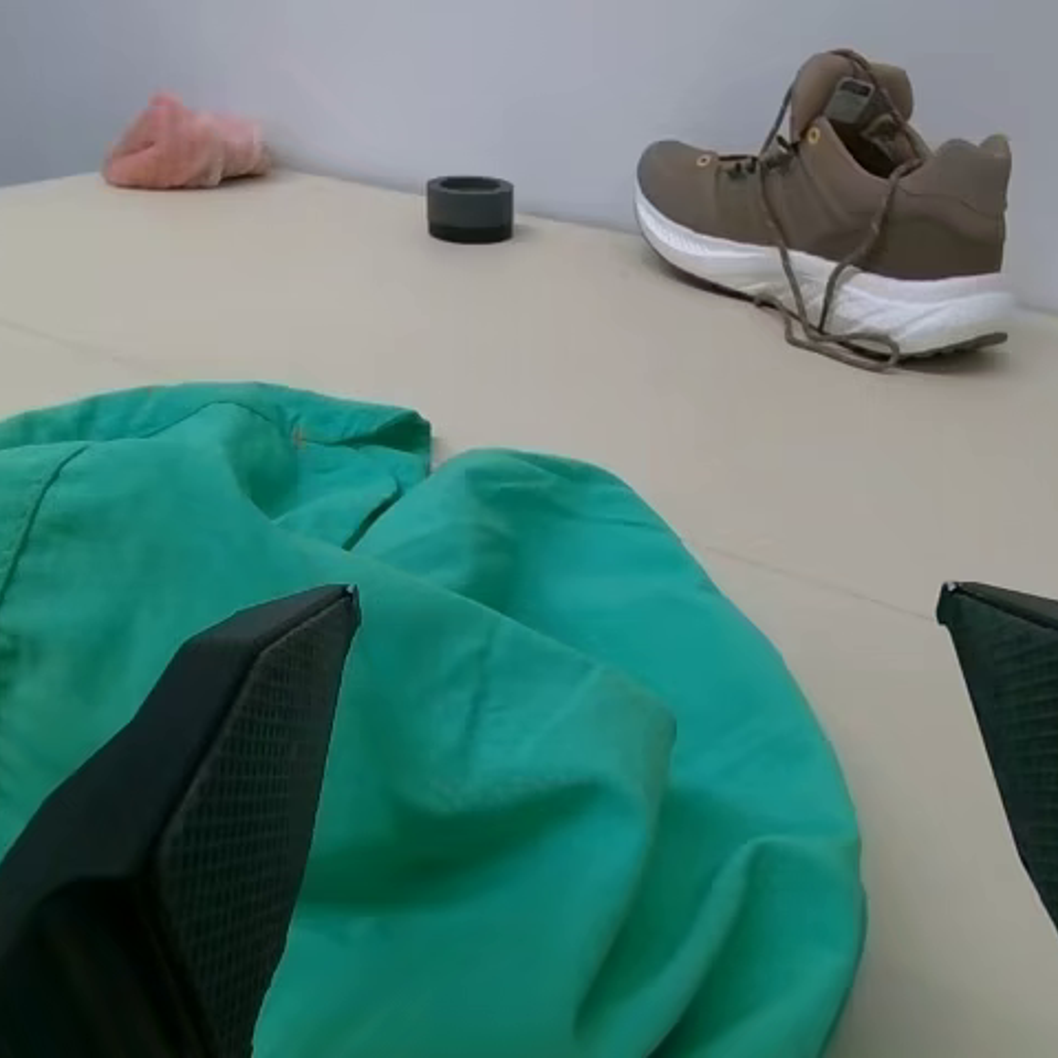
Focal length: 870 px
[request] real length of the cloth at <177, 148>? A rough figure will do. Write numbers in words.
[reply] eleven centimetres
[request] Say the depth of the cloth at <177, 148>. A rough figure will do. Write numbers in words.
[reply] sixty-nine centimetres
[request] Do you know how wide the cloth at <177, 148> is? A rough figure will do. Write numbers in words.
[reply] six centimetres
